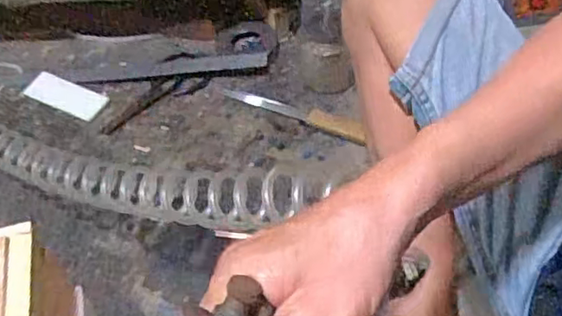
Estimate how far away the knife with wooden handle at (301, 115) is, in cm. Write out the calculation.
Endpoints: (221, 88), (366, 140)
Actual size ≈ 25.3 cm
Size in the image = √((366 - 221)² + (140 - 88)²) = 154 px
Focal length ≈ 600 px
Distance = focal length × actual size / size in the image = 600 × 25.3 / 154 = 98.6 cm
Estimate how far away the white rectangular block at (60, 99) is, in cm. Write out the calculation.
Endpoints: (31, 82), (100, 110)
Actual size ≈ 12.7 cm
Size in the image = √((100 - 31)² + (110 - 82)²) = 74 px
Distance = focal length × actual size / size in the image = 600 × 12.7 / 74 = 103.0 cm
